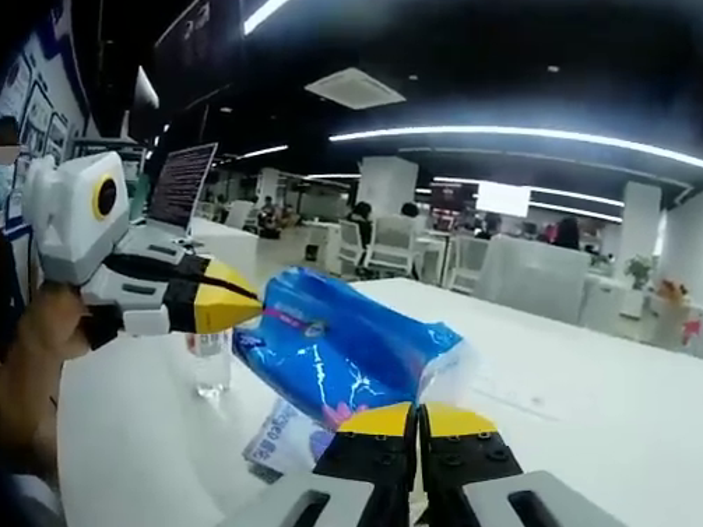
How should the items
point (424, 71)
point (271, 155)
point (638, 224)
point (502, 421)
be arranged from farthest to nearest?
point (271, 155) > point (638, 224) > point (424, 71) > point (502, 421)

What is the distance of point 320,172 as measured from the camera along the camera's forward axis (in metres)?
5.06

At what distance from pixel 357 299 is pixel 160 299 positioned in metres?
0.12

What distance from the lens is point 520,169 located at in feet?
13.60

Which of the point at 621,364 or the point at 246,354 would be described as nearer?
the point at 246,354

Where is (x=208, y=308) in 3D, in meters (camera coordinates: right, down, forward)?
(-0.088, 0.025, 0.165)

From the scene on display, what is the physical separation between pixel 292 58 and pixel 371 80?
0.91 meters

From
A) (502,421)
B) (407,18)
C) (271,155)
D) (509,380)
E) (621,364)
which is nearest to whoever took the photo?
(502,421)

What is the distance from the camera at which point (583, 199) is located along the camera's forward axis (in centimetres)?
369.1

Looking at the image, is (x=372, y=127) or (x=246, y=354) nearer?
(x=246, y=354)

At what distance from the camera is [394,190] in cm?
465.9

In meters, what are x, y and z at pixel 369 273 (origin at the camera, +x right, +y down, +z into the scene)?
(0.196, 0.105, 3.210)

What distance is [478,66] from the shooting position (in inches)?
86.90

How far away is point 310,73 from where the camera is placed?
2942 mm

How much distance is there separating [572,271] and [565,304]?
12.6cm

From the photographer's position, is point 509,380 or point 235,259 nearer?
point 509,380

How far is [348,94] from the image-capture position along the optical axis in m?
3.10

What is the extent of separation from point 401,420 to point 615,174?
5.43 meters

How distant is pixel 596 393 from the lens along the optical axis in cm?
37.7

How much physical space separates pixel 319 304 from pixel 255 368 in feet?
0.18

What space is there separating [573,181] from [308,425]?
17.099 ft

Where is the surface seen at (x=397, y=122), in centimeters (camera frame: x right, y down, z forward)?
(59.4, -206.7, 399.0)

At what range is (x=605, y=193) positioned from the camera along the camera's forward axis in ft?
11.23
